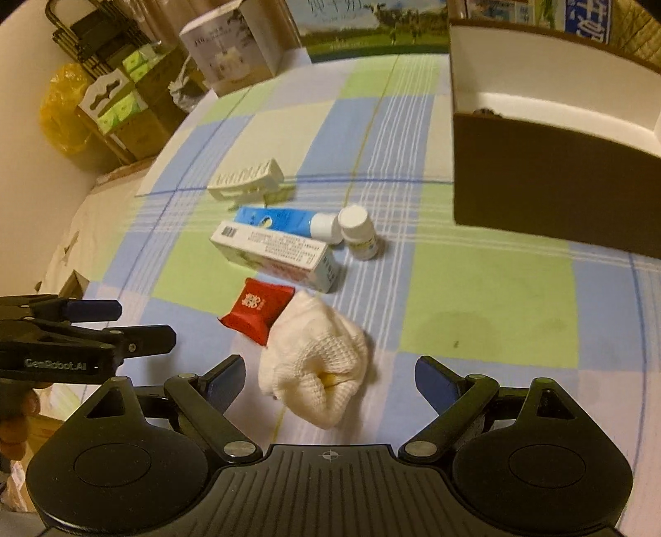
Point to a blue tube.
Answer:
(277,218)

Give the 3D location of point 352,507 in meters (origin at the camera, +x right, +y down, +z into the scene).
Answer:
(0.004, 0.037, 0.042)

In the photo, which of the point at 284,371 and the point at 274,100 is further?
the point at 274,100

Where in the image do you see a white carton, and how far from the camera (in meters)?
[277,256], 0.250 meters

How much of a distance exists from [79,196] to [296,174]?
165.0 centimetres

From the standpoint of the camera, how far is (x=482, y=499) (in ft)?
0.131

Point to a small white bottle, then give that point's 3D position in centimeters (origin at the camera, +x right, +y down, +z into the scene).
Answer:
(359,235), at (2.4, -4.0, 24.0)

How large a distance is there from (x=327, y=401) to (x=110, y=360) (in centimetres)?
12.8

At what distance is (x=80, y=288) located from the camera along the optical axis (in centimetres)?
70.1

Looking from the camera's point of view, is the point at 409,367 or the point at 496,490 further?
the point at 409,367

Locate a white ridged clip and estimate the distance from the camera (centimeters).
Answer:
[247, 179], 31.2 centimeters

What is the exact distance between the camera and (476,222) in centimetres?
24.6

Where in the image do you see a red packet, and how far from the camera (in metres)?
(256, 310), 0.247 metres

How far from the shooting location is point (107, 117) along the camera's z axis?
858mm

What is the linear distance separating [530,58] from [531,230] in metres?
0.250

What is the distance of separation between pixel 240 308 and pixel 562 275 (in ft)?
0.898

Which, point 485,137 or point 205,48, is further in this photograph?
point 205,48

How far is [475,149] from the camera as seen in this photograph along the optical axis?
178 millimetres

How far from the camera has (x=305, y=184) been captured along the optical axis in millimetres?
337

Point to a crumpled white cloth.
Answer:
(318, 364)

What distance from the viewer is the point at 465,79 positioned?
0.318 metres

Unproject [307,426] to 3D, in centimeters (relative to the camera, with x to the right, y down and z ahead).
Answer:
(-1.7, 10.6, 21.7)

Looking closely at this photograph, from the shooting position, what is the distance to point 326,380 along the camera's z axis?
0.593 ft
